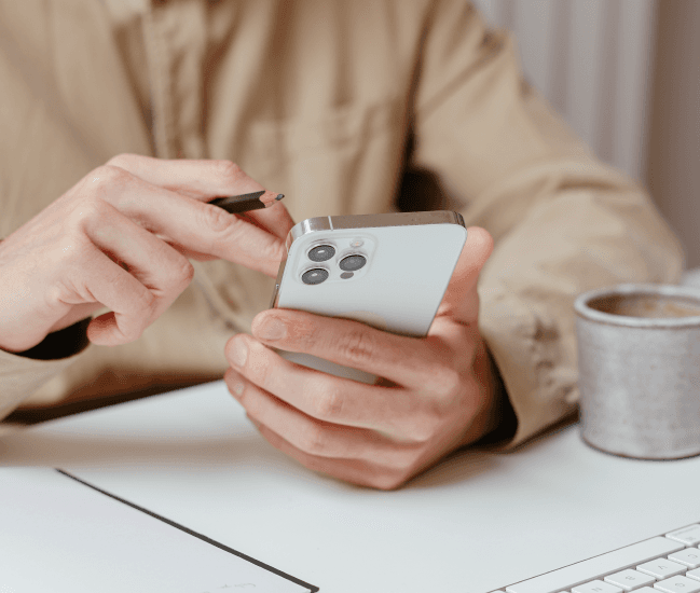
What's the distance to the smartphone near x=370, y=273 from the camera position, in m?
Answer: 0.407 m
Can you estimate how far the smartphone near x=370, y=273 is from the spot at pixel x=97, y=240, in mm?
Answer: 110 mm
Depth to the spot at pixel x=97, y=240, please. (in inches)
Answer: 16.8 in
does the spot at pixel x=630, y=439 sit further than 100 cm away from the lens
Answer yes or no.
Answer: no
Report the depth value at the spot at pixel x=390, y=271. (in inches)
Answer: 16.1 in
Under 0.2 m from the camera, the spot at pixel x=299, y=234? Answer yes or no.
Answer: no
